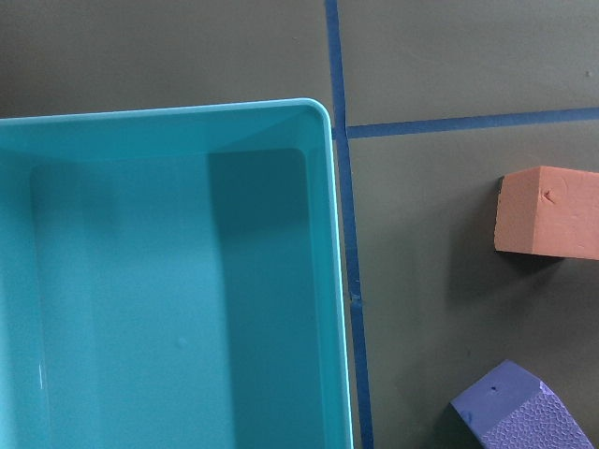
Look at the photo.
> what is distance of pixel x=175, y=388 to the camera
A rough figure will do.
approx. 36 centimetres
> Pixel x=280, y=280 is how far from the camera? A rough figure will do.
approx. 36 centimetres
> how far away is pixel x=516, y=302 from the camera in this shot
A rough figure will do.
approx. 36 centimetres
> Give me the depth of pixel x=296, y=293. A rough figure will do.
approx. 36 centimetres
> Quick one: depth of pixel x=36, y=246? A rough figure will do.
approx. 35 centimetres
> How far is pixel x=479, y=323 from where the picture was taken? A rough figure will do.
approx. 36 centimetres
> Tell me the distance from the viewpoint to pixel x=557, y=337. A rough figure will do.
approx. 36 centimetres
